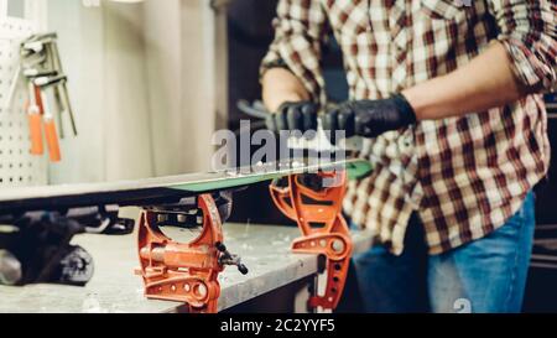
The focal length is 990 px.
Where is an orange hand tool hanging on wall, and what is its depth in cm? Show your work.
Location: (35, 121)
Opposite edges: (30, 83), (37, 155)
Size in pixels = sqrt((37 - 30)**2 + (155 - 83)**2) = 72 px
Physical size ~ 14.4 cm
Depth = focal length * physical size / size in pixels = 990 * 14.4 / 72 = 198.0 cm
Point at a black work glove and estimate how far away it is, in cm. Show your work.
Location: (369, 117)
Opposite edges: (323, 123), (414, 112)
Size in pixels = sqrt((414 - 323)**2 + (123 - 112)**2) = 92 px
Physical size ~ 17.2 cm
Depth = focal length * physical size / size in pixels = 990 * 17.2 / 92 = 185.1 cm
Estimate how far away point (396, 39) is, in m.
2.045
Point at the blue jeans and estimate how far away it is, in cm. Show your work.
Location: (451, 271)
Opposite edges: (360, 289), (530, 255)
Size in pixels = sqrt((530 - 360)**2 + (289 - 255)**2) = 173 px
Physical size ~ 35.0 cm
Depth = focal length * physical size / size in pixels = 990 * 35.0 / 173 = 200.3 cm
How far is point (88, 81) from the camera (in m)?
2.312
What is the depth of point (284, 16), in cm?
224.7
